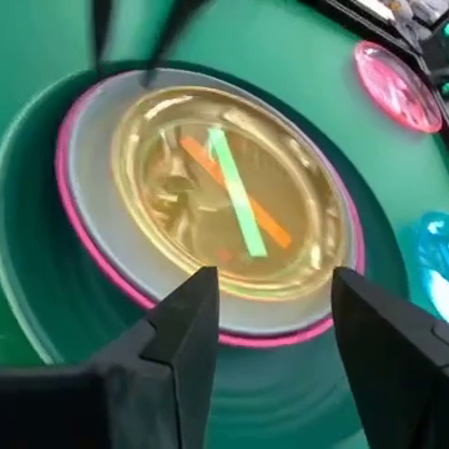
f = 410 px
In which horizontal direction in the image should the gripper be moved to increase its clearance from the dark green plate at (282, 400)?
left

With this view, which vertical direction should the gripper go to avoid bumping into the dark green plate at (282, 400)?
up

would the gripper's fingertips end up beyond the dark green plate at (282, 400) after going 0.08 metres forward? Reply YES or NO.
YES

